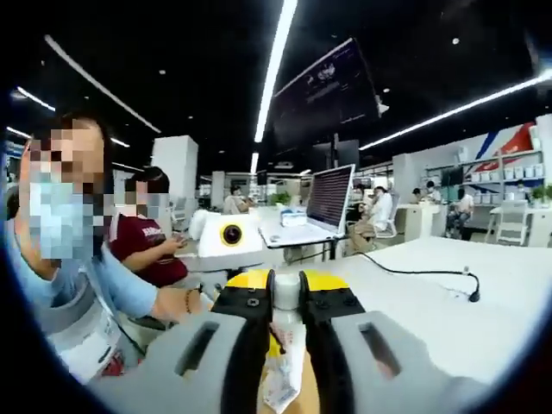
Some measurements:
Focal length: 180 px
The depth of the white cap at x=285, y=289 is 95 millimeters.
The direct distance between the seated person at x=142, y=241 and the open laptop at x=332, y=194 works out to 828 millimeters.
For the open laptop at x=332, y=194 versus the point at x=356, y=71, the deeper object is the open laptop at x=332, y=194.
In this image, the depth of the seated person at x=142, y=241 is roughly 593 millimeters.
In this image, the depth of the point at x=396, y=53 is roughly 1620 millimeters.
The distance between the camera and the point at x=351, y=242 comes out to 2380 millimeters.
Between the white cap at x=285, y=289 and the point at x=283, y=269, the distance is 530 millimeters.
